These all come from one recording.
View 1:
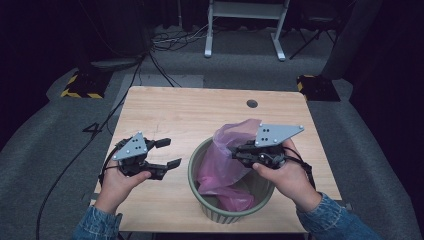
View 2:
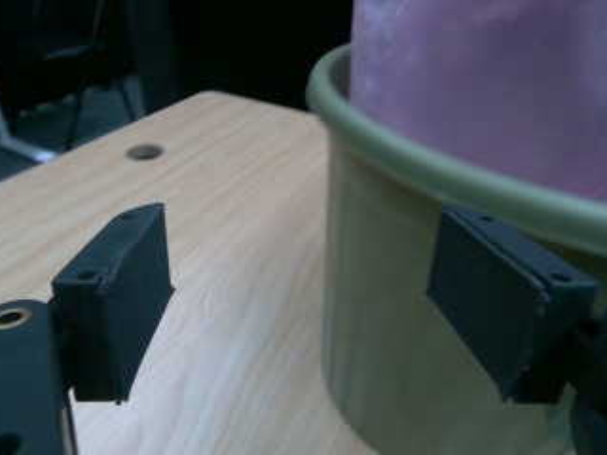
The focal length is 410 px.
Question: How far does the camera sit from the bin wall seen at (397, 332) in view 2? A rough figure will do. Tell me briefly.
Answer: 19 cm.

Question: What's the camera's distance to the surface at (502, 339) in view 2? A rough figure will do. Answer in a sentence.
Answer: I'd say 8 cm.

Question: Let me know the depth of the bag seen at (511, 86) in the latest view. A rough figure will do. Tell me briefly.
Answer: Around 14 cm.

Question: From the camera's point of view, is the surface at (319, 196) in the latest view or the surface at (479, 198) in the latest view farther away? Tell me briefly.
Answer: Farther: the surface at (319, 196) in the latest view

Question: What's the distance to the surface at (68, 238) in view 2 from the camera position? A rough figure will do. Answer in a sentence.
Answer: It's about 38 cm away.

